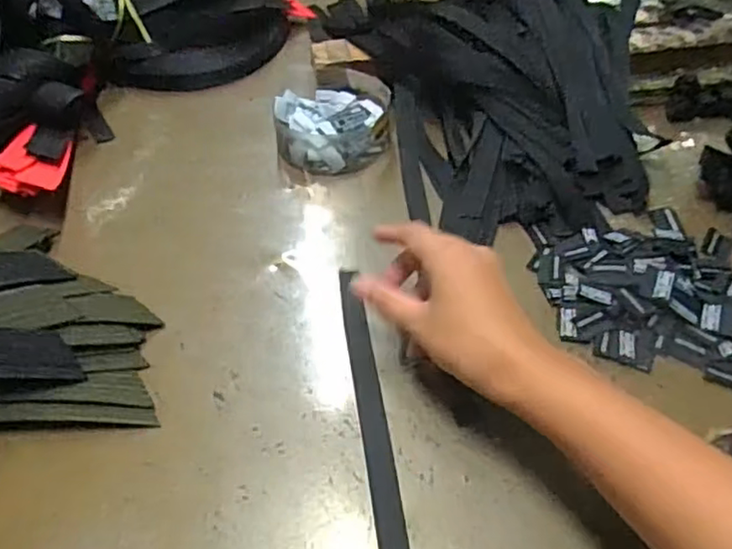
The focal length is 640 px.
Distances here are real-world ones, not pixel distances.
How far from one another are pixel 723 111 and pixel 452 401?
0.366 m

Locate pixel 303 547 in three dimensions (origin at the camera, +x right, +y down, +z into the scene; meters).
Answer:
(-0.034, 0.147, 0.345)

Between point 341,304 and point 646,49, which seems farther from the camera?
point 646,49

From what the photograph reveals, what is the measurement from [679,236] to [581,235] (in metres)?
0.073

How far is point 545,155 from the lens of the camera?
49.6 centimetres

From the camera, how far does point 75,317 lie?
411mm

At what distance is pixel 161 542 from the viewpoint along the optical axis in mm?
346

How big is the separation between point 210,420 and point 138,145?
0.964 feet

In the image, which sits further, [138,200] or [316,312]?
[138,200]

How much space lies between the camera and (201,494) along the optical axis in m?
0.363

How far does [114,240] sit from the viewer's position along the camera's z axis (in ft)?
1.607

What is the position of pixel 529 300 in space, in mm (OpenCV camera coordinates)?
(112, 18, 448)

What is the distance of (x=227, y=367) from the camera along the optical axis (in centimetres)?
41.9

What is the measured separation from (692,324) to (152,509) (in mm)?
354

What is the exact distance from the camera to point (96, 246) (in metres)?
0.482

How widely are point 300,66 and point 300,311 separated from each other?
324mm

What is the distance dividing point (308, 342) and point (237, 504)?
11.3 cm

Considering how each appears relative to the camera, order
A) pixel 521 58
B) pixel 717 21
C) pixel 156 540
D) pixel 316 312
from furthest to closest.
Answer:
1. pixel 717 21
2. pixel 521 58
3. pixel 316 312
4. pixel 156 540

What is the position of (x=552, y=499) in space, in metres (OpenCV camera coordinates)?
(0.103, 0.124, 0.360)

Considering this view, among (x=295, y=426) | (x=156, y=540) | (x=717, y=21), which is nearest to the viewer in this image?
(x=156, y=540)

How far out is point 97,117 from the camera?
0.588m

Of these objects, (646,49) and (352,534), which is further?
(646,49)

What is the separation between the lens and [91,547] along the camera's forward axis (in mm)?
343
